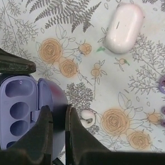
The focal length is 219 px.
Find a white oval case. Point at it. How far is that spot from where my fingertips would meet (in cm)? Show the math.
Where the fingertips would meet: at (61, 111), depth ~ 14.9 cm
White oval case: at (124, 27), depth ~ 28.6 cm
Forward = object depth - fingertip depth = 28.6 - 14.9 = 13.7 cm
Right of the fingertips ~ 8.2 cm
Down from the fingertips ~ -9.3 cm
Straight-line distance = sqrt(forward**2 + right**2 + down**2) = sqrt(13.7**2 + 8.2**2 + (-9.3)**2) = 18.5 cm
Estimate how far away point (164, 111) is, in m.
0.29
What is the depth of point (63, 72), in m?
0.34
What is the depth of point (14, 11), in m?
0.37
